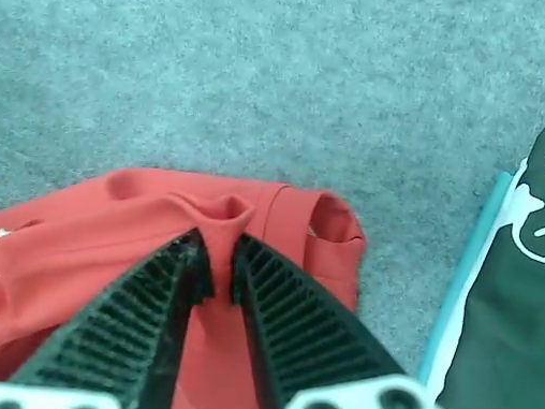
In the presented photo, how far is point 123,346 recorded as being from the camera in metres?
0.091

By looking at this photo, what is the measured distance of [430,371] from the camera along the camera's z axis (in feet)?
0.780

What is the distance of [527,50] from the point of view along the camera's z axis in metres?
0.258

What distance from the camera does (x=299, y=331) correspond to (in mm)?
99

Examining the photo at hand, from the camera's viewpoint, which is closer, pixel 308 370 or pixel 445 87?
pixel 308 370

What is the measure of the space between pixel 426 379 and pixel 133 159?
180 mm

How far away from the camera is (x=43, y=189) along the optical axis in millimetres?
246

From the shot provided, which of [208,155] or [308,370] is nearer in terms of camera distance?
[308,370]

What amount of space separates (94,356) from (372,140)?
0.196 metres

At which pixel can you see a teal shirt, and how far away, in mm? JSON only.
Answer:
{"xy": [458, 285], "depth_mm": 248}

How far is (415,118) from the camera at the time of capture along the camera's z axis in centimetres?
25.5

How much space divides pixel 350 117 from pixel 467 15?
8.1 cm

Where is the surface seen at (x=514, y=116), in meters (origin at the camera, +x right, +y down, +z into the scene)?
(0.125, -0.046, 0.258)

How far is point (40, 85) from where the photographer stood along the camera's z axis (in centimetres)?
24.4

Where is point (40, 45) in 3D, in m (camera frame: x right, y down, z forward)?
(-0.120, -0.082, 0.243)

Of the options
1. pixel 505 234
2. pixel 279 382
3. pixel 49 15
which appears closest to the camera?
pixel 279 382

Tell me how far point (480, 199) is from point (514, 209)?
1.52 inches

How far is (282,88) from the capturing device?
251 millimetres
